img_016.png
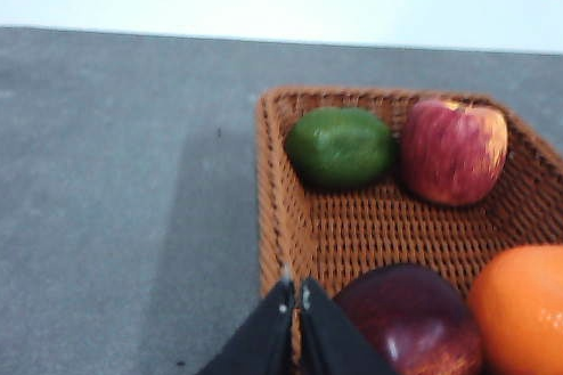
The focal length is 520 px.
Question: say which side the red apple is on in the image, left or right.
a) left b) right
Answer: b

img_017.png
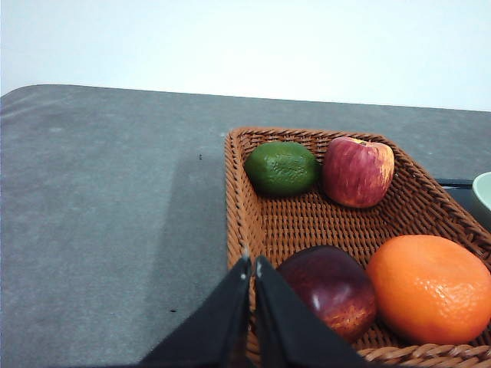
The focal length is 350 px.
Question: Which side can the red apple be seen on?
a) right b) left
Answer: a

